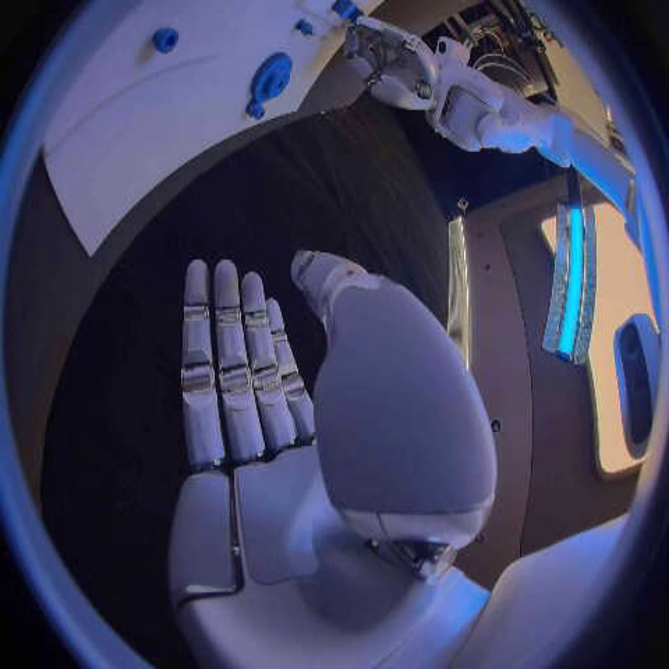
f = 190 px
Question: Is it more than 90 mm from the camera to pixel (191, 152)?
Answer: Yes.

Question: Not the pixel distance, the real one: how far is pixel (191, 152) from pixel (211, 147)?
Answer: 35 mm.

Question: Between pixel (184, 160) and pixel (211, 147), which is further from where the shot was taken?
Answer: Pixel (211, 147).

